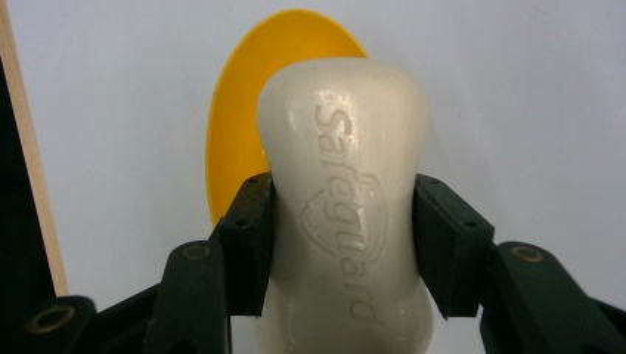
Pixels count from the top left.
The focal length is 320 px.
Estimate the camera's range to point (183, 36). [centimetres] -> 18.9cm
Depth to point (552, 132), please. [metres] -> 0.183m
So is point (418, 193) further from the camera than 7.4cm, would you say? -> yes
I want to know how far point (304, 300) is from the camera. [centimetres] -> 8.9cm
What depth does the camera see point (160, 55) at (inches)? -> 7.4in
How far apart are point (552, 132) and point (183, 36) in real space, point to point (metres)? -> 0.222m
